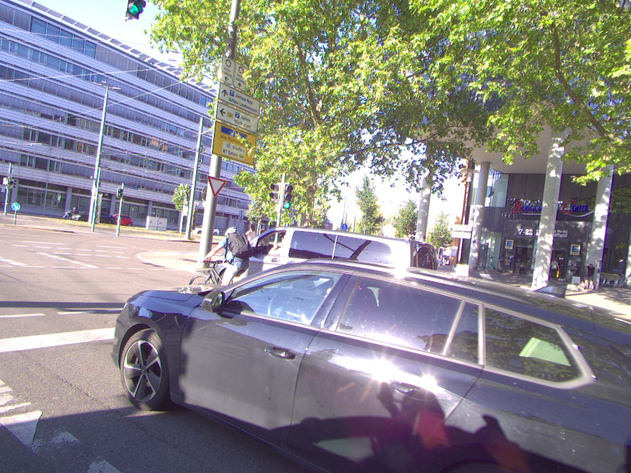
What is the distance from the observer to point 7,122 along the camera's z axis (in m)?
50.4

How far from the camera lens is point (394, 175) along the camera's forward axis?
20.5 m

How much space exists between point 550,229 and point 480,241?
40.2 ft

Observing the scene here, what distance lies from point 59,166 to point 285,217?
52.2 metres

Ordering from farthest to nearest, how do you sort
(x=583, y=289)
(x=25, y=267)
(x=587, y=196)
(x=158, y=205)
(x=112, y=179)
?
(x=158, y=205) → (x=112, y=179) → (x=587, y=196) → (x=583, y=289) → (x=25, y=267)

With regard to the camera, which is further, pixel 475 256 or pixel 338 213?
pixel 338 213

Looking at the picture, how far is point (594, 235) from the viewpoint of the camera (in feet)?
87.4

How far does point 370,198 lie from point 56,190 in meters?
45.0

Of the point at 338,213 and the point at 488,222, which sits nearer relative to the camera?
the point at 488,222

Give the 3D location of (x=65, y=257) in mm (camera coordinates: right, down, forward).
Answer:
(-8330, 689, 13342)

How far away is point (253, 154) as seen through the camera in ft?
52.6

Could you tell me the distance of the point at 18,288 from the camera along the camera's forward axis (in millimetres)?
7471

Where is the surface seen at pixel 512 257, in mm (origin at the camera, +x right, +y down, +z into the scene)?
(17559, 1785, 33883)

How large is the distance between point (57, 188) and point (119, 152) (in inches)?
383

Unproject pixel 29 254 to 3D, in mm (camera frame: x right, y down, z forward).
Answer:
(-9112, 575, 12818)

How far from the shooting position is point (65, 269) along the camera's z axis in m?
10.8

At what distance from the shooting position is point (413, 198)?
45287mm

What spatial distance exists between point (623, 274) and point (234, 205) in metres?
65.3

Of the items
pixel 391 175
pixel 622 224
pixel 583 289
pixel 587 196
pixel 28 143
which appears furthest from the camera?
pixel 28 143

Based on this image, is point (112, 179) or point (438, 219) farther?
point (112, 179)

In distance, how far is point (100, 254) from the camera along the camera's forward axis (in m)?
15.9

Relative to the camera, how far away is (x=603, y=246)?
1039 inches

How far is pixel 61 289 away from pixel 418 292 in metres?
8.06
